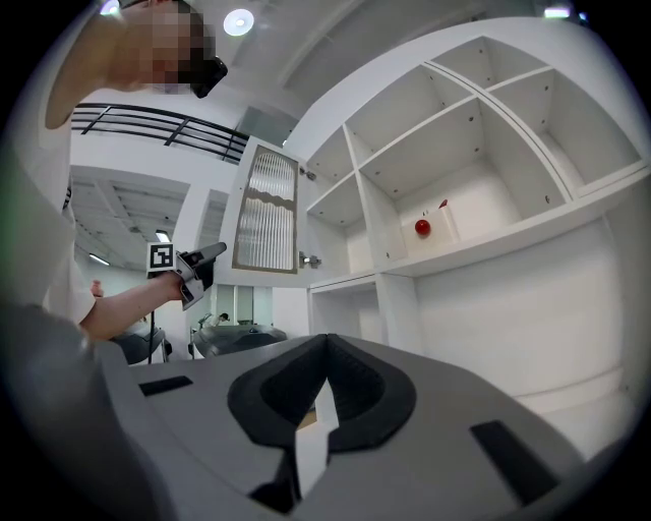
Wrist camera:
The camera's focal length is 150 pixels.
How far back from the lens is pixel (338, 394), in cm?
8.9 cm

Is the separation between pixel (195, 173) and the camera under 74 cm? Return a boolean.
false

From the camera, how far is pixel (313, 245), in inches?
23.9 in

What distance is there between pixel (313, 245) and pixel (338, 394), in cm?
54.3 cm

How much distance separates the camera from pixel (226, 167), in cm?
145.4 cm

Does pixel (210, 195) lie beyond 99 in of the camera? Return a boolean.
false

